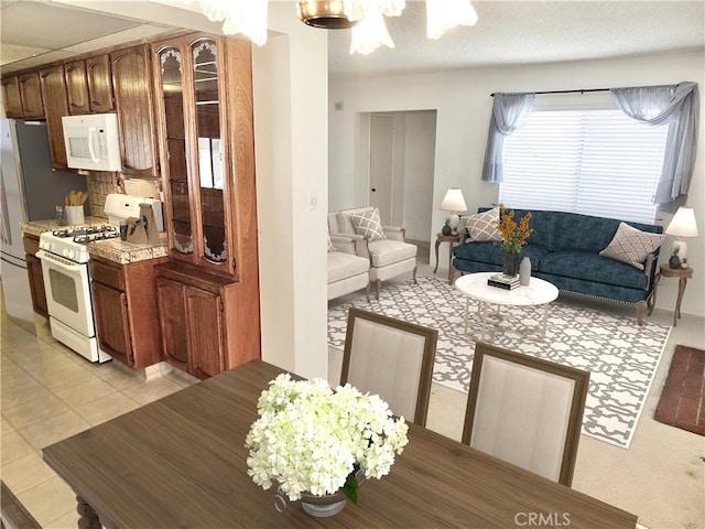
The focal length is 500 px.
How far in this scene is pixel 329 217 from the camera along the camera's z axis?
18.8 ft

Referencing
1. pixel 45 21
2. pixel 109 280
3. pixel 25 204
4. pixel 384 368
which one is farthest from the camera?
pixel 25 204

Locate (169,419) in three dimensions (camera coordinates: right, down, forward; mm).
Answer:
(-626, 528, 1693)

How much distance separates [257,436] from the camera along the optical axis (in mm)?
1149

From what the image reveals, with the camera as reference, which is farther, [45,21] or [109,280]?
[109,280]

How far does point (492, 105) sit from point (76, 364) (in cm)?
523

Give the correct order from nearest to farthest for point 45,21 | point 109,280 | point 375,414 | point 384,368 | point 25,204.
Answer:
point 375,414 < point 384,368 < point 45,21 < point 109,280 < point 25,204

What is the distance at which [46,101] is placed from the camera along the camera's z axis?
4.45 meters

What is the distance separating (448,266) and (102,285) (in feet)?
14.3

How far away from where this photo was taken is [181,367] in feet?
11.5

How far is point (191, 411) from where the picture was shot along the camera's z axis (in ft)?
5.72

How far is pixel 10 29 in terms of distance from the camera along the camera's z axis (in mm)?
3070

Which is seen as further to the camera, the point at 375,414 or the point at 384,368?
the point at 384,368

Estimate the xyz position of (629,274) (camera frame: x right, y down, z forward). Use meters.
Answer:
(2.64, 0.10, 4.72)

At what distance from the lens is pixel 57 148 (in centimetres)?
446

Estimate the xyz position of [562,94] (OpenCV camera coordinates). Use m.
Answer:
(2.36, -1.92, 5.58)

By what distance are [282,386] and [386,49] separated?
431cm

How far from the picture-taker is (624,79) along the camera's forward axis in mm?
5164

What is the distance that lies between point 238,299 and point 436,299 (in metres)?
2.88

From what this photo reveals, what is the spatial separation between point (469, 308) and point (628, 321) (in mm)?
1512

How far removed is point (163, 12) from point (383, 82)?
17.0 ft

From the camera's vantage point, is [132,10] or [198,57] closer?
[132,10]

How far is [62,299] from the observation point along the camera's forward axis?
393 centimetres
